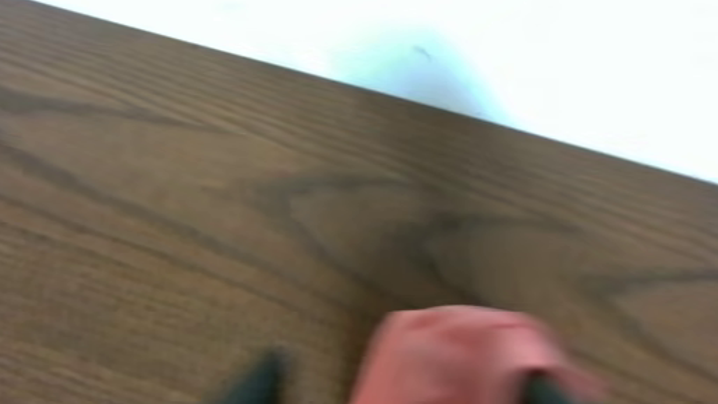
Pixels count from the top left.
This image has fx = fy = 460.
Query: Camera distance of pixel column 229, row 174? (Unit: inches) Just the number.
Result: 11.1
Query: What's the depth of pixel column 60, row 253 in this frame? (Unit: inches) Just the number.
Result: 9.9
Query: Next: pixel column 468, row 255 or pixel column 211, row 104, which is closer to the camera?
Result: pixel column 468, row 255
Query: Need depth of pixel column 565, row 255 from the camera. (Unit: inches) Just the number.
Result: 10.5
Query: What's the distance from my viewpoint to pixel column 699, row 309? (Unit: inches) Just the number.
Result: 10.0
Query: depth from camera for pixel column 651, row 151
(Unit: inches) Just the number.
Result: 11.4
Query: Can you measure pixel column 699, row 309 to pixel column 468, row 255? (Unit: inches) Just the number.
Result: 5.5
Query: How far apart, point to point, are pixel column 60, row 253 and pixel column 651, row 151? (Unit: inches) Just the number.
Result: 14.3
